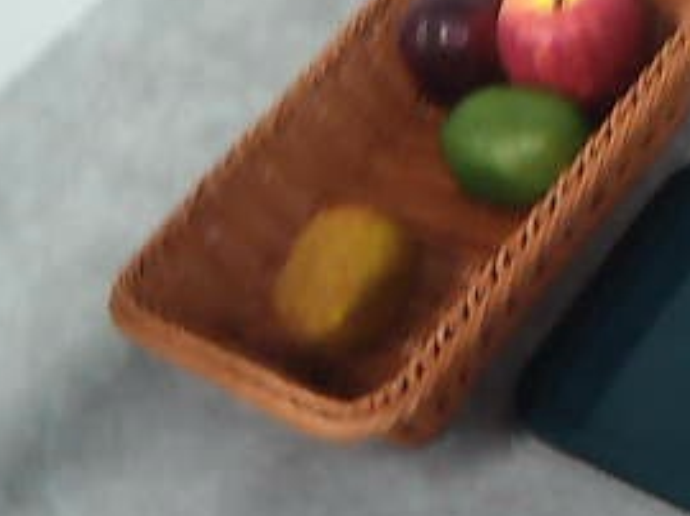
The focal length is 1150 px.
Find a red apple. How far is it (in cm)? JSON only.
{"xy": [571, 29], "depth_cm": 51.1}
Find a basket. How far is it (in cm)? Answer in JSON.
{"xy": [351, 136], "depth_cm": 59.3}
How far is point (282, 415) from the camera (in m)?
0.459
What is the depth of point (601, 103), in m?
0.527
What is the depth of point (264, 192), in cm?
57.2
